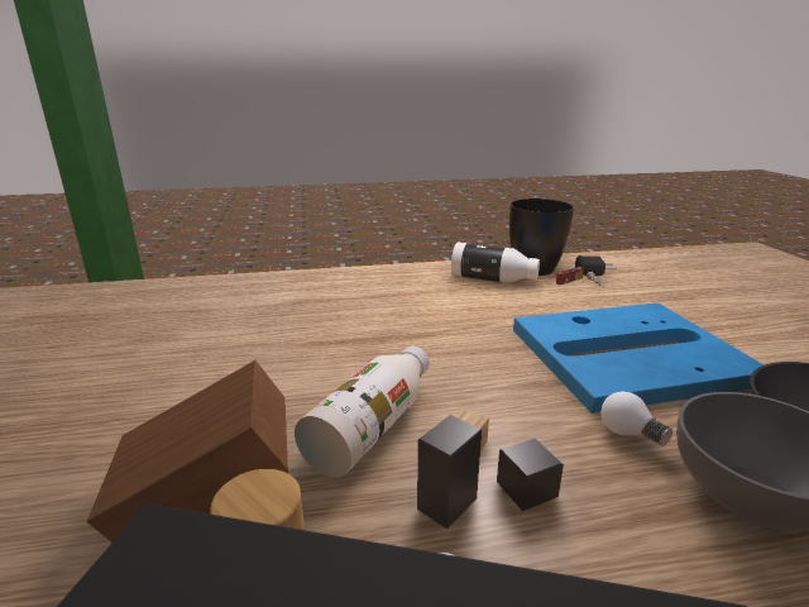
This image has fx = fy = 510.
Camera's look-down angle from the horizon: 24 degrees
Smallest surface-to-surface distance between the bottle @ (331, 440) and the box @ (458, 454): 0.05 m
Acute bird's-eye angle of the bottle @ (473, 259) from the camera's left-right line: 22 degrees
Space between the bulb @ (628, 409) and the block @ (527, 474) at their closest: 0.08 m
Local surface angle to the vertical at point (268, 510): 90 degrees
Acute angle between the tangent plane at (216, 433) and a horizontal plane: 27 degrees
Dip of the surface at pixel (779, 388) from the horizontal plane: 42 degrees
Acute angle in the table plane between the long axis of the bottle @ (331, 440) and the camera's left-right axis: 61 degrees
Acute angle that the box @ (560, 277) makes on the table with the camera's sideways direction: 34 degrees
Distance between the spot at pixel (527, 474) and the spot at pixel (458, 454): 0.06 m
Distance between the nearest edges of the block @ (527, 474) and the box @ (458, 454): 0.02 m
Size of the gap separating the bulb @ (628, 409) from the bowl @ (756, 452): 0.01 m
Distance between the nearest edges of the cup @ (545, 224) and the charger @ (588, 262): 0.03 m
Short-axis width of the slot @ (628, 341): 0.03 m
